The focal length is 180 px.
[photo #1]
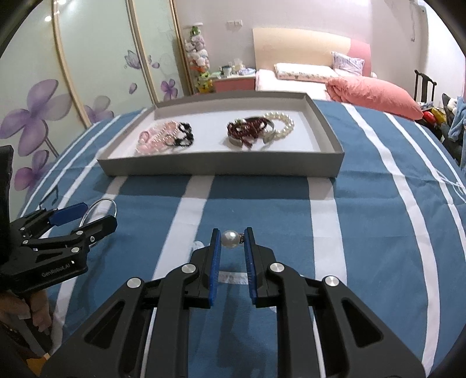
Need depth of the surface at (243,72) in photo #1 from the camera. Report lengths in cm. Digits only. 168.6
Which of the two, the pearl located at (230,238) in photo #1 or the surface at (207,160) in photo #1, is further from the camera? surface at (207,160) in photo #1
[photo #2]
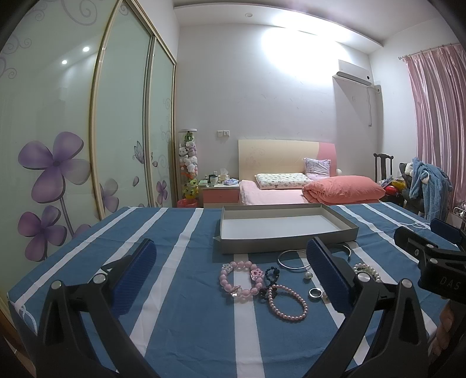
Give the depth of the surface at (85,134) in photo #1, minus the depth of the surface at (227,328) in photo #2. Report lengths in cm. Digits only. 25.9
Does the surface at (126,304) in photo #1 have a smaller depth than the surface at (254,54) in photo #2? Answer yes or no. yes
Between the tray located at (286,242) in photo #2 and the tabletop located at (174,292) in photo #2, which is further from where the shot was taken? tray
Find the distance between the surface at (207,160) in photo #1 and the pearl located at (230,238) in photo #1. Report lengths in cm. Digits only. 9.6
